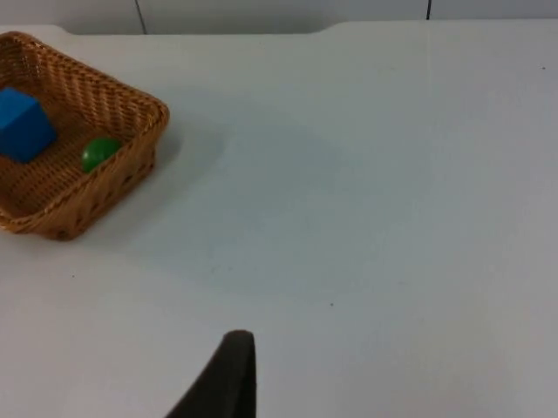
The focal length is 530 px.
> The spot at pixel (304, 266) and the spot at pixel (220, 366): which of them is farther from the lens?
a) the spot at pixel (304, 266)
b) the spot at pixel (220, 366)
a
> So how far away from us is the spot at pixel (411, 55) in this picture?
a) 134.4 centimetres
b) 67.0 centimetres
b
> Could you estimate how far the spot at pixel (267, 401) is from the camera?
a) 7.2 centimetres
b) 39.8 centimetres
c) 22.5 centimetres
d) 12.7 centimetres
b
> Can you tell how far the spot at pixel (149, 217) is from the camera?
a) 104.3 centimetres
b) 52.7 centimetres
b
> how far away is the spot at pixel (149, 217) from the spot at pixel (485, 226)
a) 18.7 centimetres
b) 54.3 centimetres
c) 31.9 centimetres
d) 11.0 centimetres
c
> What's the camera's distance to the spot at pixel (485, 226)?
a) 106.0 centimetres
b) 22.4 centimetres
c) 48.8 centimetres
c
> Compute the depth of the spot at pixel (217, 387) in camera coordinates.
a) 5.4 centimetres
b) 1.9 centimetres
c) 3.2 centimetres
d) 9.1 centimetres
d
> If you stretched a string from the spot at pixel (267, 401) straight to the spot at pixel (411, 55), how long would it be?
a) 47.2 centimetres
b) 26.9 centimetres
a
